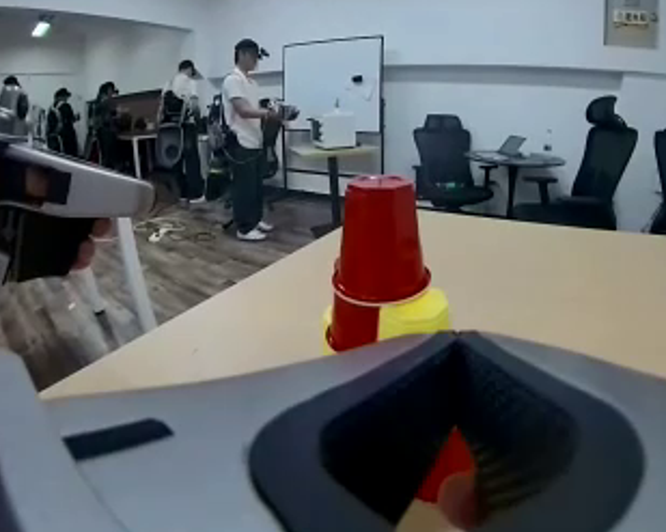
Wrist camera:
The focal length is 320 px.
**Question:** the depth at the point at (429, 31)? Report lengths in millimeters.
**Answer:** 2254 millimeters

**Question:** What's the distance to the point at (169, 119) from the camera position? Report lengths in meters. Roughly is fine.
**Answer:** 3.79 meters

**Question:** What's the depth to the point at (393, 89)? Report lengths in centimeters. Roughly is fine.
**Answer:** 275 centimeters

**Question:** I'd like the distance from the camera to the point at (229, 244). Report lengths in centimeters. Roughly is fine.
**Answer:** 279 centimeters

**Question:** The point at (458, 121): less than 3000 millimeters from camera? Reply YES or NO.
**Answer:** YES

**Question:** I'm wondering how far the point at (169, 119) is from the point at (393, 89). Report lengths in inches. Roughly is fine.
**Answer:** 109 inches

